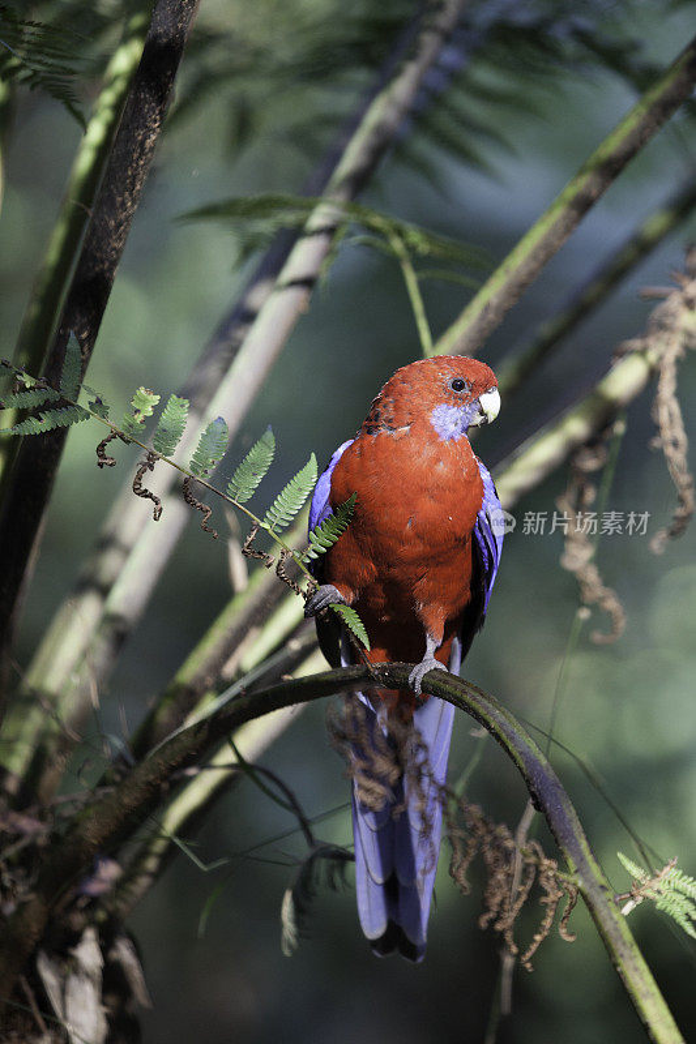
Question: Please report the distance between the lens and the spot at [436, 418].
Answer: approx. 72.0 cm

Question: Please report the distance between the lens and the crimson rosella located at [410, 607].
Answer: approx. 80.4 cm

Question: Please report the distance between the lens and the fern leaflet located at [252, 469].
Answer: approx. 59.0 cm

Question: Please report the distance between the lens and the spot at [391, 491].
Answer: approx. 73.9 cm

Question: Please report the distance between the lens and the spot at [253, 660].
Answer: approx. 83.2 cm

